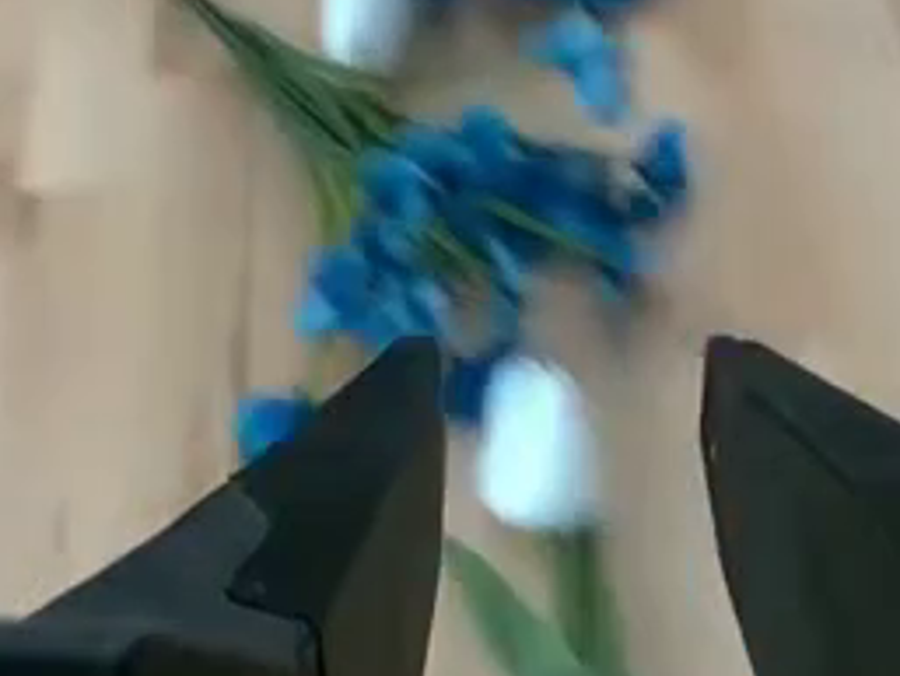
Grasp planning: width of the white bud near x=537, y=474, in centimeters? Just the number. 3.1
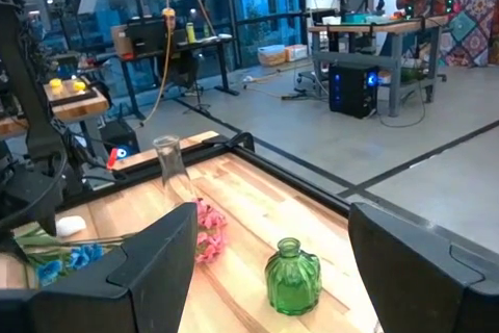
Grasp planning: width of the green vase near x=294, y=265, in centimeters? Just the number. 6.0
